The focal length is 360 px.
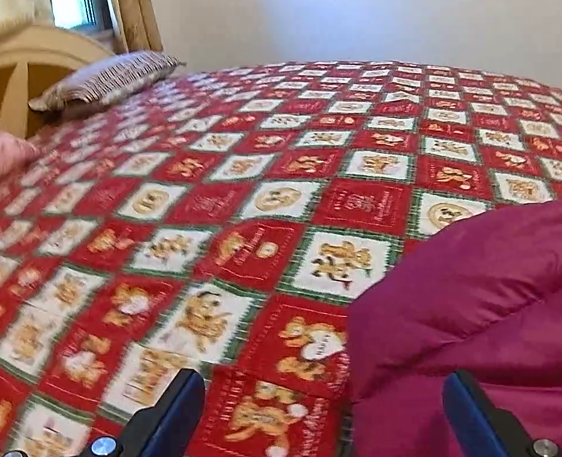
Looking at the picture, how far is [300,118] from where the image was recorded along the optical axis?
659 millimetres

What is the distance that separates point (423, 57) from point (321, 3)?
668 millimetres

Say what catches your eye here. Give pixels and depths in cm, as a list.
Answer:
- striped grey pillow [111,80]: 117.0 cm

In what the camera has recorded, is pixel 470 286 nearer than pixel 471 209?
Yes

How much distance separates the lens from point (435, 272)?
149 mm

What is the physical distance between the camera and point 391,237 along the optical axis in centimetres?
33.3

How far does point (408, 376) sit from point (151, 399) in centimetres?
18.7

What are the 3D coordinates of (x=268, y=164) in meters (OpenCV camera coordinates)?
(-0.018, -0.092, 0.504)

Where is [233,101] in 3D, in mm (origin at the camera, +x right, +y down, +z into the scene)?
(-120, -310, 828)

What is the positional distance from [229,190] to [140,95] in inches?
40.07

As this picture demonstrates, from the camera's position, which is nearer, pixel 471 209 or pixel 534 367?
pixel 534 367

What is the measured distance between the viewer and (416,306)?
145mm

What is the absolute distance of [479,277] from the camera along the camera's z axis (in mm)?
130

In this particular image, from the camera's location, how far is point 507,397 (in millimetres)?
100

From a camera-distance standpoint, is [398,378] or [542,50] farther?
[542,50]

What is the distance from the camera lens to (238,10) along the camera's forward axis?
6.347 ft

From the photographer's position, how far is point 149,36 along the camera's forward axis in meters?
1.648

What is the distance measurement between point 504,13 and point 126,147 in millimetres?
2050
